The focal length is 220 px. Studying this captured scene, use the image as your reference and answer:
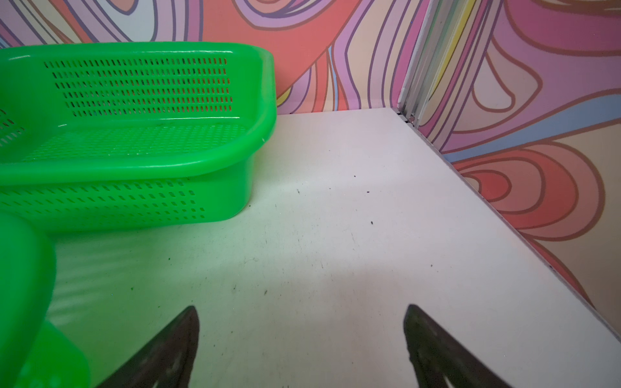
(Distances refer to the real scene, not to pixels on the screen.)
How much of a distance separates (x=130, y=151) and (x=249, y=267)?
0.241m

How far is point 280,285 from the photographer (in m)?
0.168

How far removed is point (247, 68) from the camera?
306mm

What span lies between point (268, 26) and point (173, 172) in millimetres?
304

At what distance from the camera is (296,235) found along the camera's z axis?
20.1 cm

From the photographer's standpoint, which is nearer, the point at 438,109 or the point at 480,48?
the point at 480,48

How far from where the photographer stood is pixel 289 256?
7.28 inches

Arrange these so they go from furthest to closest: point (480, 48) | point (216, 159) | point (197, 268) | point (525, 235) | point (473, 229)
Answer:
point (480, 48) > point (525, 235) > point (473, 229) > point (197, 268) > point (216, 159)

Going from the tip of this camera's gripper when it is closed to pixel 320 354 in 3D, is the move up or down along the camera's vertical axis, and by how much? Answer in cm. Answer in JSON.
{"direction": "down", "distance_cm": 4.8}

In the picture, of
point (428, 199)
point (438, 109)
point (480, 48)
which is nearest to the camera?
point (428, 199)

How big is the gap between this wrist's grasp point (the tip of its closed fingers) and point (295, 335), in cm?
6.7

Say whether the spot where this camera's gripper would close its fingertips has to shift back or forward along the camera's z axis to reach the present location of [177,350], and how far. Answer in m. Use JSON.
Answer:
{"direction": "back", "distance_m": 0.017}

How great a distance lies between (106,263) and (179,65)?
0.856 feet

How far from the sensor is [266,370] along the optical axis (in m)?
0.136

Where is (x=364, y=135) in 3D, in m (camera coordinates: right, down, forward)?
(0.102, -0.082, 0.333)

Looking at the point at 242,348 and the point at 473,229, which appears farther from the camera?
the point at 473,229

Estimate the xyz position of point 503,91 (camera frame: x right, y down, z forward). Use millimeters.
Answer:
(261, -122, 276)

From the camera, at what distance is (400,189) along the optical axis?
253 millimetres

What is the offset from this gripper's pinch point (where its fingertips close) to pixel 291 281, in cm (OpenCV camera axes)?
(-0.4, 1.5, 7.6)

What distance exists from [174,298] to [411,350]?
6.11 inches

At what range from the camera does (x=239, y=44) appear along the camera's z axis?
311 millimetres

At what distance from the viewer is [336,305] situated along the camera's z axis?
0.159m

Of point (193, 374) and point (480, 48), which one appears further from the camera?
point (480, 48)

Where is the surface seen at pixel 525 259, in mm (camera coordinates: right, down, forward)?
(200, 54, 191)

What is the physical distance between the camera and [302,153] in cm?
29.3

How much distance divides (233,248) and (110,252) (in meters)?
0.105

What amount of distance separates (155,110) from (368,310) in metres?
0.382
